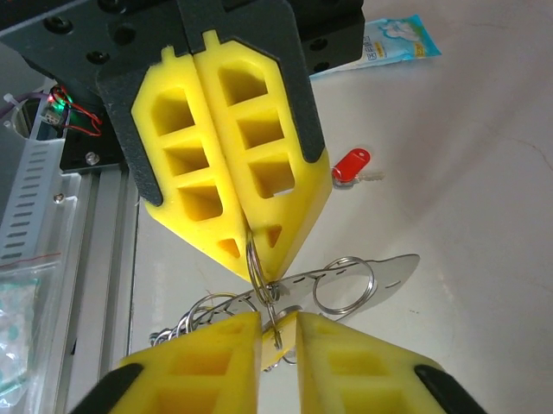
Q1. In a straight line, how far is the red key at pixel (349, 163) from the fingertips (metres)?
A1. 0.270 metres from the fingertips.

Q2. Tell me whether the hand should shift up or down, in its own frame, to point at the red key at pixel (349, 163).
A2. It's down.

